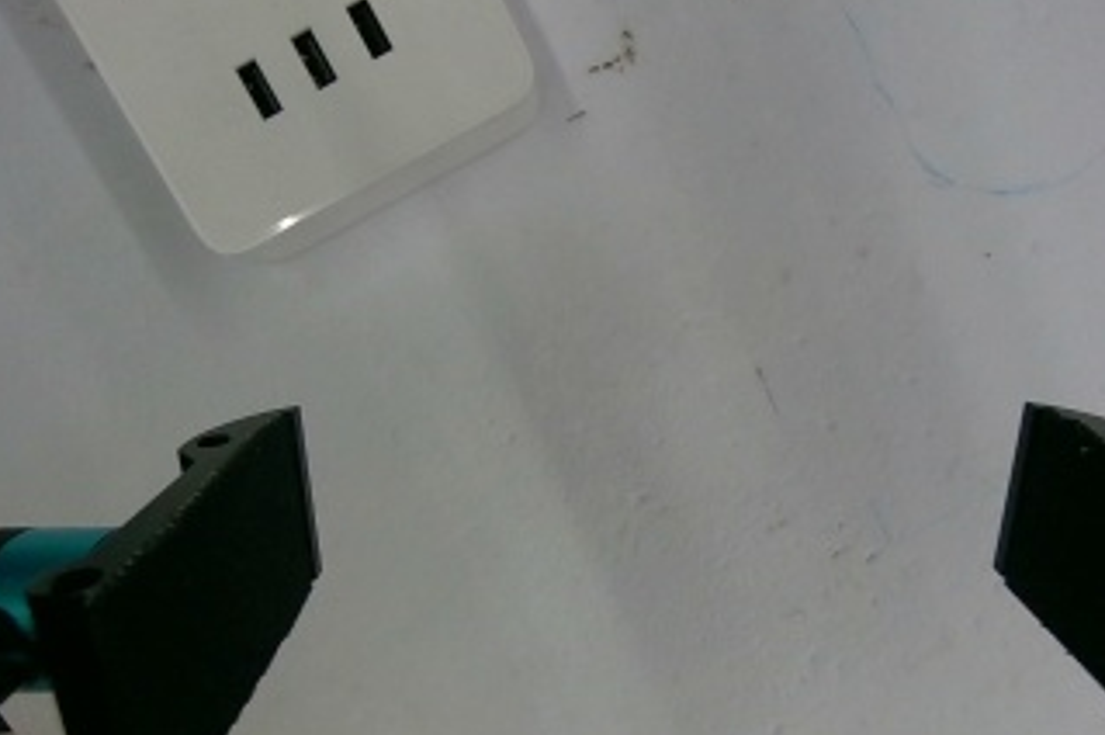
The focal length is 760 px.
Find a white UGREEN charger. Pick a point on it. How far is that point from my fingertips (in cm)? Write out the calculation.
Where the fingertips would meet: at (633, 434), depth ~ 11.2 cm
White UGREEN charger: at (313, 88), depth ~ 16.4 cm
Ahead = object depth - fingertip depth = 16.4 - 11.2 = 5.2 cm
Right of the fingertips ~ -6.6 cm
Down from the fingertips ~ -7.3 cm
Straight-line distance = sqrt(ahead**2 + right**2 + down**2) = sqrt(5.2**2 + (-6.6)**2 + (-7.3)**2) = 11.1 cm
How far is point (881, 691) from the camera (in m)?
0.220
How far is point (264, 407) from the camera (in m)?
0.202
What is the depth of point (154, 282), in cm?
19.6
